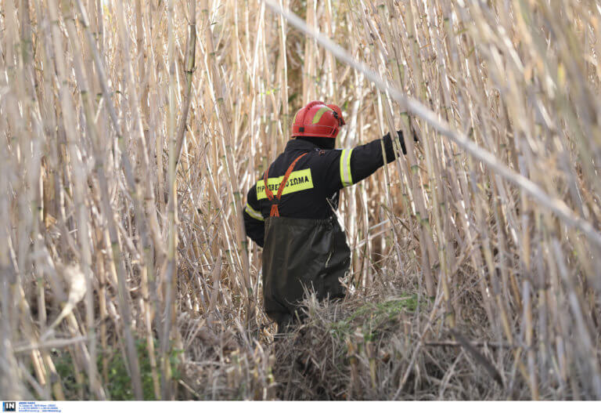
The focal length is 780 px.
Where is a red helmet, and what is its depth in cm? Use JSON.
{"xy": [318, 121], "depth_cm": 410.5}
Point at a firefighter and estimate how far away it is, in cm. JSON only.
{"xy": [307, 211], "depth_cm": 404.9}
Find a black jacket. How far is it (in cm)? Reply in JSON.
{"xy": [313, 180], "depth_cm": 398.4}
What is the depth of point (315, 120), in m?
4.104
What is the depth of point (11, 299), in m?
2.944
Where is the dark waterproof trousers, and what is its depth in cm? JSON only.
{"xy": [301, 264], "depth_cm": 404.6}
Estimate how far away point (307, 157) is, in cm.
401.9
